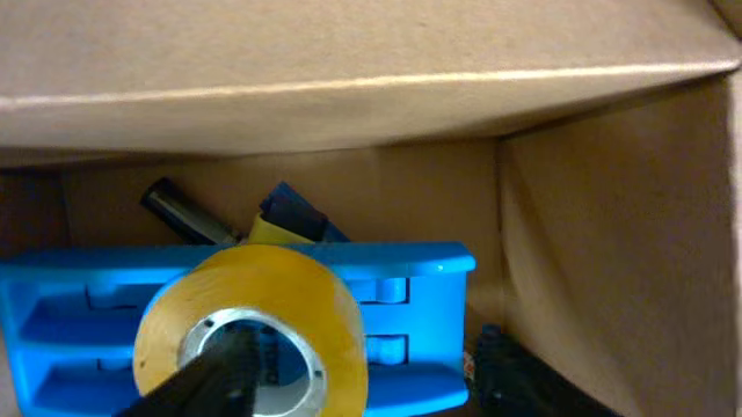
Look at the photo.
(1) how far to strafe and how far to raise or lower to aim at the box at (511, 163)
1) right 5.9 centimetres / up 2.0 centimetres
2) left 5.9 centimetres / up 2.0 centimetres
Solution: 1) right 5.9 centimetres / up 2.0 centimetres
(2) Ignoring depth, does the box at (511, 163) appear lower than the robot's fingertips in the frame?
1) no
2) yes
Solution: 1) no
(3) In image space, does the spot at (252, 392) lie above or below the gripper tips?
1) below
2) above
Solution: 1) below
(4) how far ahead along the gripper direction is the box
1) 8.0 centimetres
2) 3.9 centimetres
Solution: 1) 8.0 centimetres
